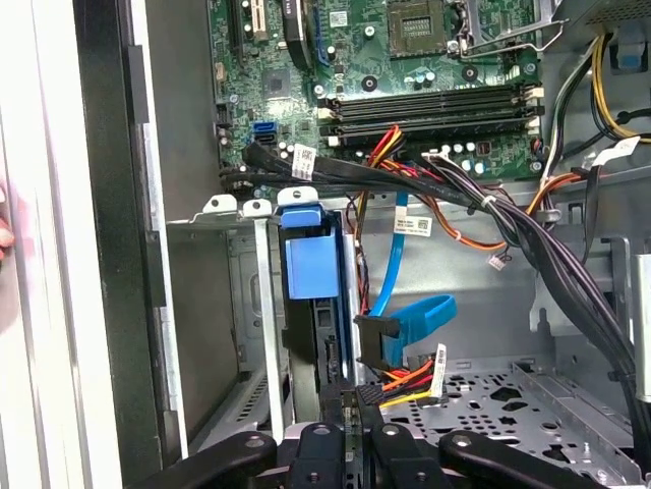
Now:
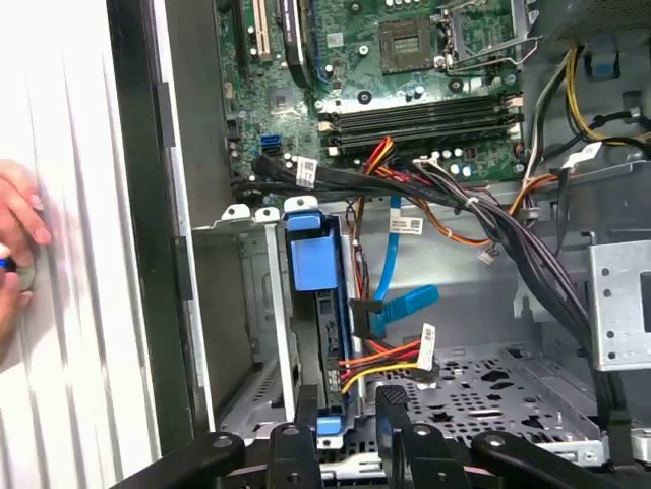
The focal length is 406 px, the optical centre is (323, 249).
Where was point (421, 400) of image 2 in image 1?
[426, 421]
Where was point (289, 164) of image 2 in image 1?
[284, 154]
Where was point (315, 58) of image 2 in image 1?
[316, 38]
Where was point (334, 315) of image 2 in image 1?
[333, 327]
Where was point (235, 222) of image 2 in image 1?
[220, 216]
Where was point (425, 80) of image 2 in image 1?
[436, 67]
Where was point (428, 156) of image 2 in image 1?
[438, 150]
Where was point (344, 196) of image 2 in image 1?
[345, 190]
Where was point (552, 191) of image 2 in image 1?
[575, 191]
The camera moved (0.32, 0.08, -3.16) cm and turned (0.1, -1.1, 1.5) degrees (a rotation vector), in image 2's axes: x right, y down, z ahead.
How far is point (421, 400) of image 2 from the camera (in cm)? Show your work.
Match in image 1: (426, 421)
Lens distortion: small
Without the rotation = (426, 421) rotated by (-0.1, 1.1, -1.5) degrees = (439, 420)
Shift in y = 420 - 400 = 20 px
Pixels from centre = 420 - 249 = 171 px
Depth = (focal length * move down - pixels from centre * move ahead) / shift = (406 * 0.08 - 171 * (-3.16)) / 20 = (32.48 - (-540.36)) / 20 = 572.84 / 20 = 28.6 cm
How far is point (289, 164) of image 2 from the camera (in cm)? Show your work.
Match in image 1: (284, 154)
Lens distortion: small
Without the rotation = (284, 154) rotated by (-0.1, 1.1, -1.5) degrees = (289, 156)
Shift in y = 156 - 164 = -8 px, too small to triangulate
Depth by eye ~ 33.4 cm
